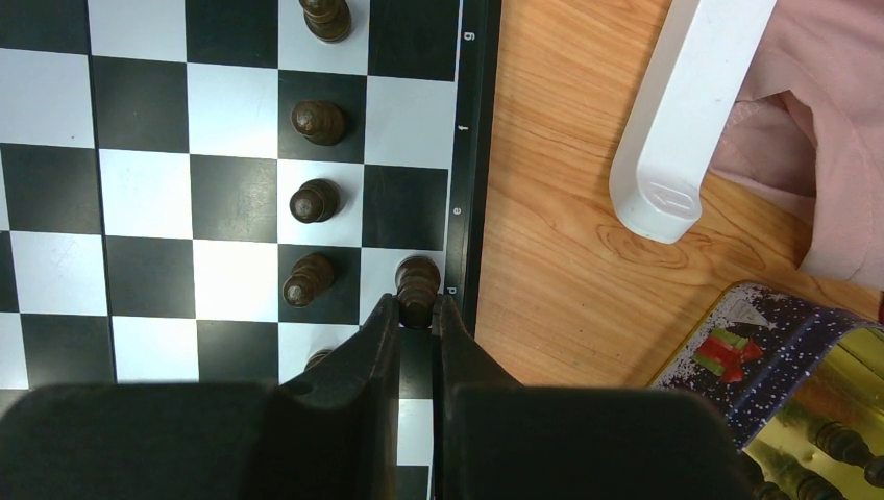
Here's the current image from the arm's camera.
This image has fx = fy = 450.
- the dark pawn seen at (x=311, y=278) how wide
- Around 1.3cm.
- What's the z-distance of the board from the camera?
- Around 16.1cm.
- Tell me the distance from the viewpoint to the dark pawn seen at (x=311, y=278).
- Around 15.5cm.
